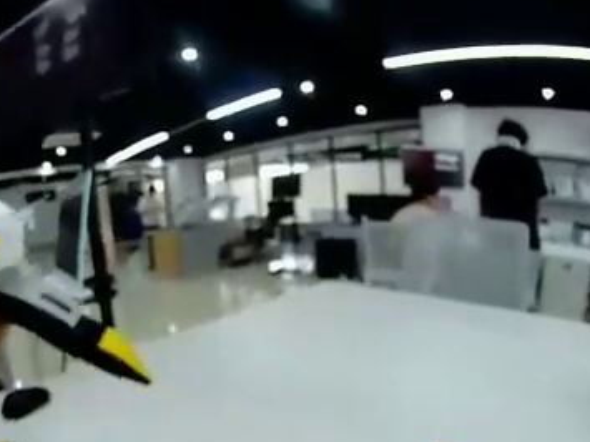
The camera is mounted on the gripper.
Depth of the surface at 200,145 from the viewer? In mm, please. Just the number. 6008
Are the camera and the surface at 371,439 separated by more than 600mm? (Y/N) N.
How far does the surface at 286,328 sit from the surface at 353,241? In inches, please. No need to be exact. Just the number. 153
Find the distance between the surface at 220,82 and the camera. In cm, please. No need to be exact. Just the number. 435
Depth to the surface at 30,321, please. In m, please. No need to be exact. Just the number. 0.18
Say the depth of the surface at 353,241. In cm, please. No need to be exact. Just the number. 462
